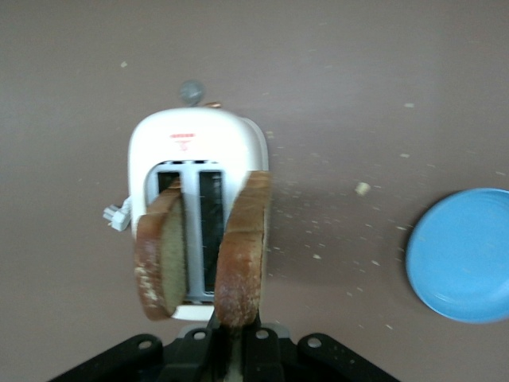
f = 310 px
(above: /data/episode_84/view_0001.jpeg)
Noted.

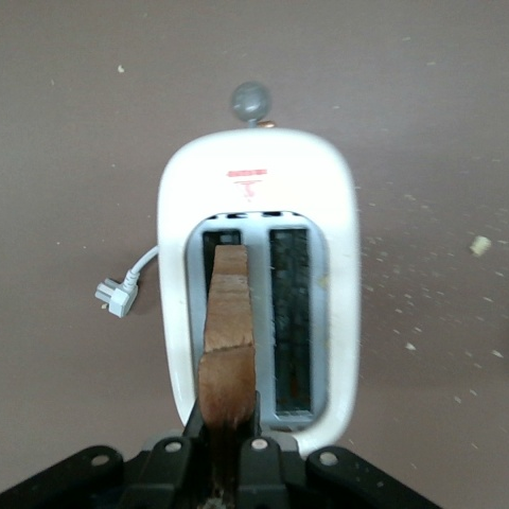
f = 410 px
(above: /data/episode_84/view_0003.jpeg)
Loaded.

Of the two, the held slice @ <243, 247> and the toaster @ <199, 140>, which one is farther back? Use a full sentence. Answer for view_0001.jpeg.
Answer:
Given the held slice @ <243, 247> and the toaster @ <199, 140>, the farther one from the lens is the toaster.
